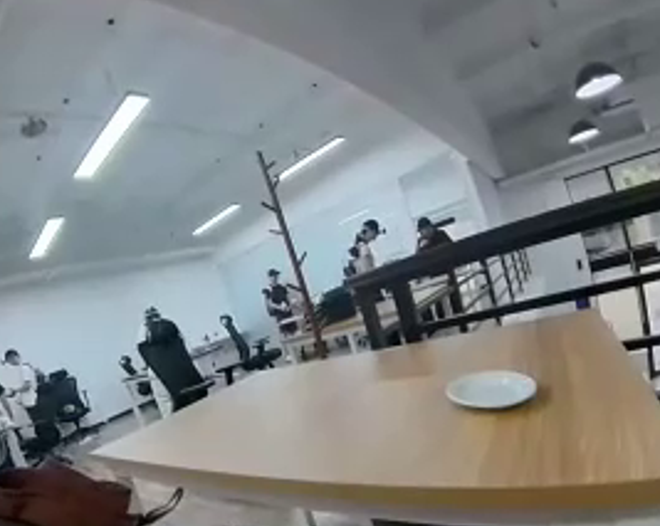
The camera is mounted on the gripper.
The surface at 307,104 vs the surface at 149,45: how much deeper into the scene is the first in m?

Depth difference is 2.09m.

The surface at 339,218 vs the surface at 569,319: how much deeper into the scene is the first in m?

Depth difference is 4.74m.

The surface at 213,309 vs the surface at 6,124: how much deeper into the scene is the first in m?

Depth difference is 3.15m.

